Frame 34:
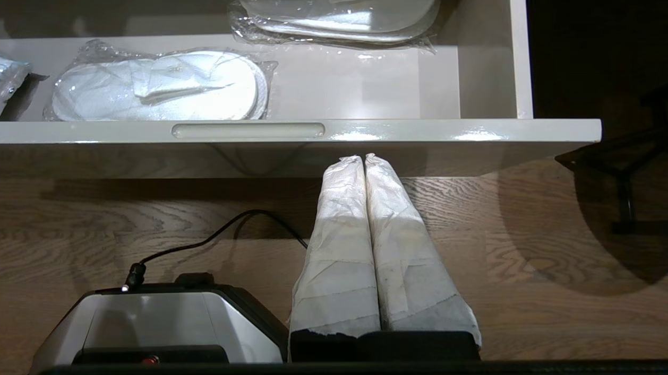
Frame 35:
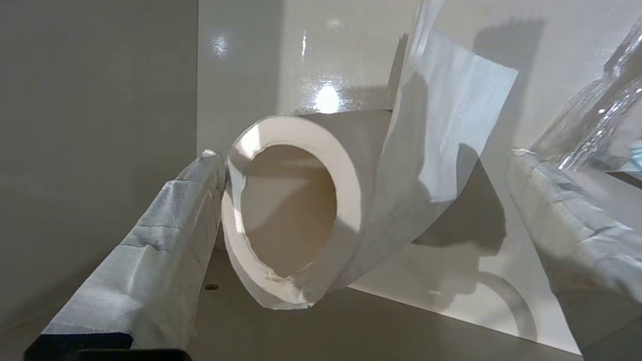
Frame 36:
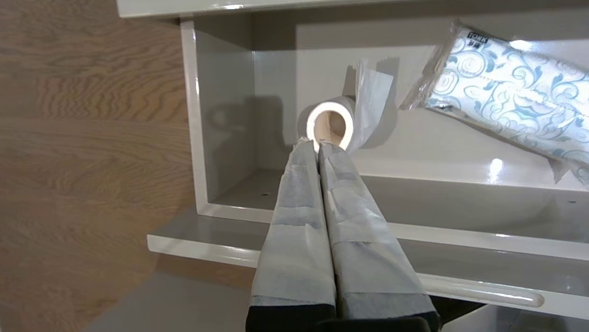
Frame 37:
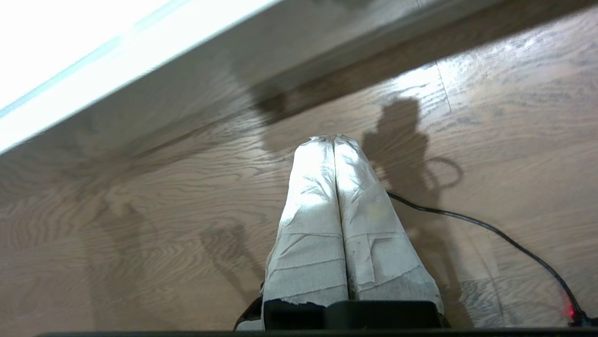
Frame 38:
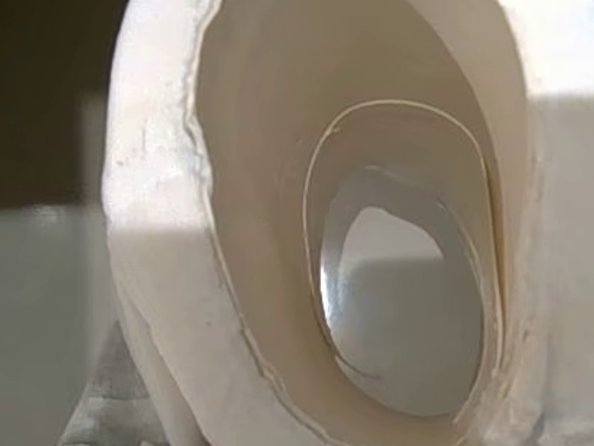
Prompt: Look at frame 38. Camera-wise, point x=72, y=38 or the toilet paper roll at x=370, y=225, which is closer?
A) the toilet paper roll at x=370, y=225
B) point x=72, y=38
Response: A

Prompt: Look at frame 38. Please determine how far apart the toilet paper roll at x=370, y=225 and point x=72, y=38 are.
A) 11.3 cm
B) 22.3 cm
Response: A

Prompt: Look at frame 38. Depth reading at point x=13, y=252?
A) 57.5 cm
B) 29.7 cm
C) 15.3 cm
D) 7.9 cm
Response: B

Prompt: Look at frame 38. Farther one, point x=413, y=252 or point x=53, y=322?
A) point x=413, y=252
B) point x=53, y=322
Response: B

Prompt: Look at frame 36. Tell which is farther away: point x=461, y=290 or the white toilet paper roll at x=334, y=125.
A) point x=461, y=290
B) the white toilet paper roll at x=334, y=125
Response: B

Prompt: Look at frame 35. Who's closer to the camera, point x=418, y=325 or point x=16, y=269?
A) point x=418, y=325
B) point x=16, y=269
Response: B

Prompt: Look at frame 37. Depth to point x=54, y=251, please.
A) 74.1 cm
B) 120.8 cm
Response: B

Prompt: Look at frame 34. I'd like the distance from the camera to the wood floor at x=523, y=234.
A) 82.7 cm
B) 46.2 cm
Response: A

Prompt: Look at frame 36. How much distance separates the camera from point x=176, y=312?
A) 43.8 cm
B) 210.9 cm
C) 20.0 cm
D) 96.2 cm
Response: D

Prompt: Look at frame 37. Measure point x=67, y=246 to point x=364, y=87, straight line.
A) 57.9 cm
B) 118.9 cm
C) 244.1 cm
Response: B

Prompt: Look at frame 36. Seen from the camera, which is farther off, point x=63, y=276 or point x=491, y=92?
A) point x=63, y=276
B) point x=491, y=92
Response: A

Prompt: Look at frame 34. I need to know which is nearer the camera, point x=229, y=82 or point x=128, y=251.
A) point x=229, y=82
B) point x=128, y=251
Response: A

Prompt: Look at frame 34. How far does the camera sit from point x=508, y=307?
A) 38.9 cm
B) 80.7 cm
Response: B

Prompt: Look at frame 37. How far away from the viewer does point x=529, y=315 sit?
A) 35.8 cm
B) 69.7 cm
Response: B

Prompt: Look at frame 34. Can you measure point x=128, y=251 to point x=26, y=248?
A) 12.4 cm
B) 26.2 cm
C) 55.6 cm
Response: B

